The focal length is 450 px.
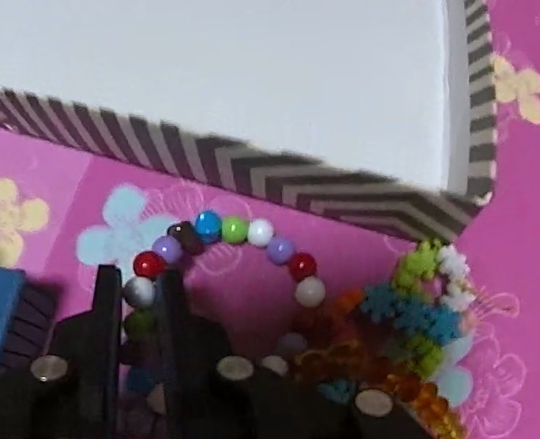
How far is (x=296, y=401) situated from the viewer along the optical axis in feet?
0.248

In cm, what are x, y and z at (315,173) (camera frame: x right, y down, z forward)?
(1.4, -1.3, 13.3)

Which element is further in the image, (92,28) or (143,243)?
(92,28)

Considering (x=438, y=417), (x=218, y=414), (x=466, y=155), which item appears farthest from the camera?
(x=466, y=155)

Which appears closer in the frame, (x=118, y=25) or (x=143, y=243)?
(x=143, y=243)

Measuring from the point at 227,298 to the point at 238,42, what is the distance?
0.383ft

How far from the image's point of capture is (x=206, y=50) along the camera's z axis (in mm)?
193

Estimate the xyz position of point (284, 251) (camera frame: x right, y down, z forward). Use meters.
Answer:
(0.005, 0.011, 0.150)

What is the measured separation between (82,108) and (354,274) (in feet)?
0.353

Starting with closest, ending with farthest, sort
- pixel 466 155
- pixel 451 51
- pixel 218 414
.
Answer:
pixel 218 414 < pixel 466 155 < pixel 451 51

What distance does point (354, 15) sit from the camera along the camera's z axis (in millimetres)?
203

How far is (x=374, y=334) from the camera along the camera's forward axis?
0.458 ft

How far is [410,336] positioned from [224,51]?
142 millimetres

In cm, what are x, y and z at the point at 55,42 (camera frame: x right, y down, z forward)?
(-10.7, -9.1, 19.9)

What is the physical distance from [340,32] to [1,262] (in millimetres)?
180

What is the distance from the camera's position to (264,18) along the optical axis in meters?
0.202

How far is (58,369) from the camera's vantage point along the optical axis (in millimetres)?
73

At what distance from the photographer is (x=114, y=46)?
0.196 meters

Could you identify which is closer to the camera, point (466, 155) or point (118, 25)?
point (466, 155)

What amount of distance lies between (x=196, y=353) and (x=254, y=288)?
6.2 centimetres

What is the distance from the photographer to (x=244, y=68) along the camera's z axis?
0.620 ft

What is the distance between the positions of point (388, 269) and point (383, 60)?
3.74 inches

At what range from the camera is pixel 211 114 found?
179mm
